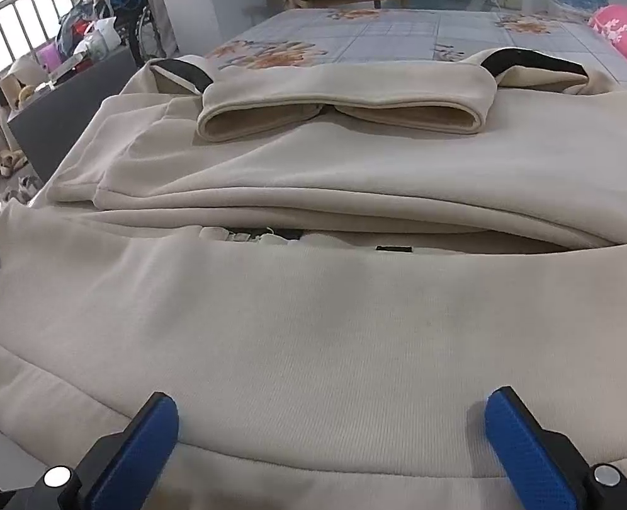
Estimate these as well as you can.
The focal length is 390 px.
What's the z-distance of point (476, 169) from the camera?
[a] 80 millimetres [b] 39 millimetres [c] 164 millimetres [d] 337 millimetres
c
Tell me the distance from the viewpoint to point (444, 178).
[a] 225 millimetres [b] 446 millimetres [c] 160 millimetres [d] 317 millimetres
c
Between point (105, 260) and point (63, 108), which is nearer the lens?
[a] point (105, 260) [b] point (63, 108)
a
